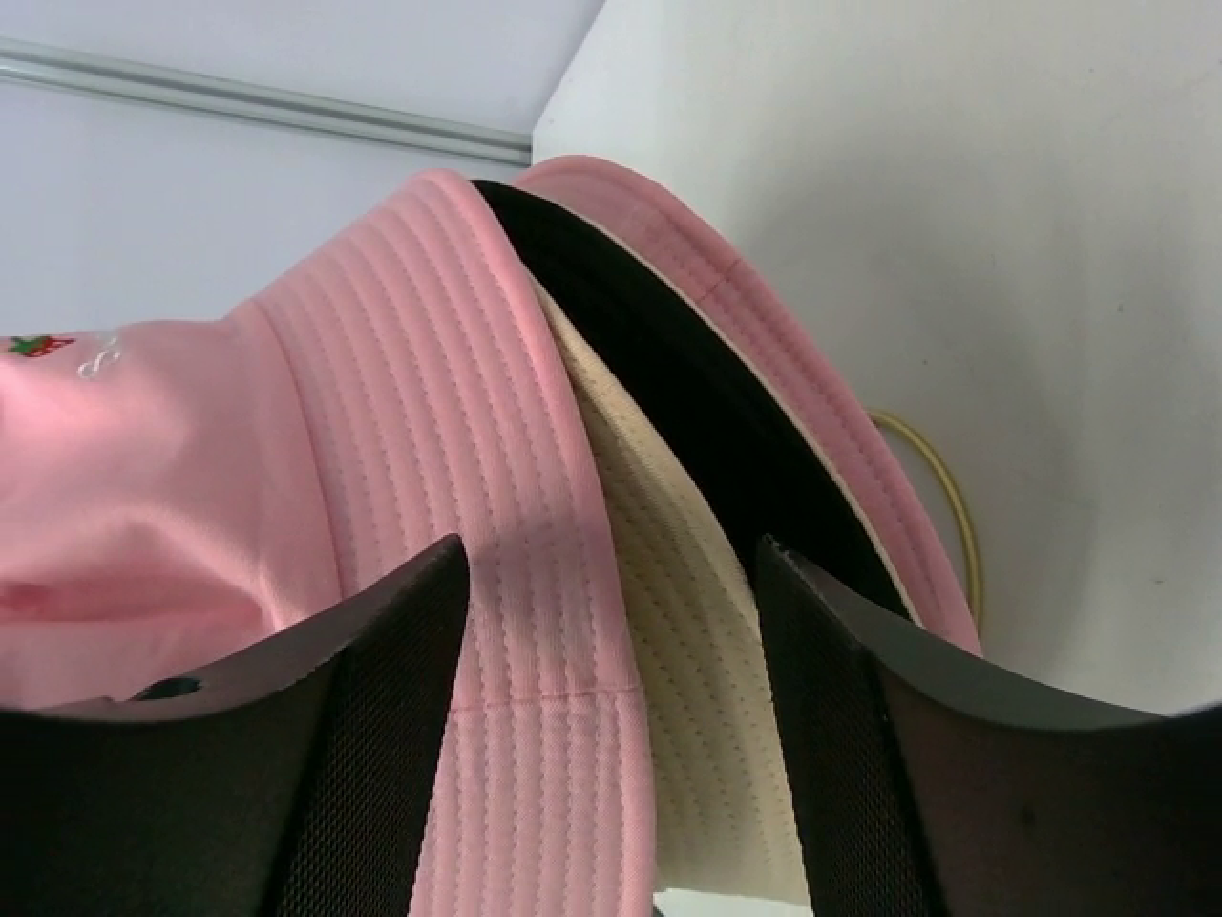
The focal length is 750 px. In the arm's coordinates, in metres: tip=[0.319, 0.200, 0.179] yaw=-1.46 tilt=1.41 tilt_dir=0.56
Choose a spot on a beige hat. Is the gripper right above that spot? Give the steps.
Beige hat: at (699, 652)
Spot straight below the gripper: (651, 549)
Gap right in the image: about -0.005 m (measured in the arm's xy plane; from this camera angle, the point appears right of the landing spot)
Gap up in the image: about -0.021 m
Image right, in the arm's axes = (cos(yaw), sin(yaw)) = (cos(-1.46), sin(-1.46)) = (0.111, -0.994)
Image up, in the arm's axes = (-sin(yaw), cos(yaw)) = (0.994, 0.111)
Move = gap right * image right + gap up * image up = -0.005 * (0.111, -0.994) + (-0.021) * (0.994, 0.111) = (-0.021, 0.003) m
Goal = tip + move = (0.319, 0.200) + (-0.021, 0.003) = (0.298, 0.203) m
Length of the move = sqrt((-0.021)^2 + 0.003^2) = 0.021 m
Lined up (within 0.02 m)? 0.021 >= 0.02, so no
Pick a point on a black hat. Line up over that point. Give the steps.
Black hat: at (707, 402)
Spot straight below the gripper: (651, 549)
Gap right in the image: about 0.006 m
Gap up in the image: about 0.030 m
Image right, in the arm's axes = (cos(yaw), sin(yaw)) = (cos(-1.46), sin(-1.46)) = (0.111, -0.994)
Image up, in the arm's axes = (-sin(yaw), cos(yaw)) = (0.994, 0.111)
Move = gap right * image right + gap up * image up = 0.006 * (0.111, -0.994) + 0.030 * (0.994, 0.111) = (0.030, -0.003) m
Goal = tip + move = (0.319, 0.200) + (0.030, -0.003) = (0.349, 0.197) m
Length of the move = sqrt(0.030^2 + (-0.003)^2) = 0.030 m
Lined up before moving (within 0.02 m)? 0.030 >= 0.02, so no
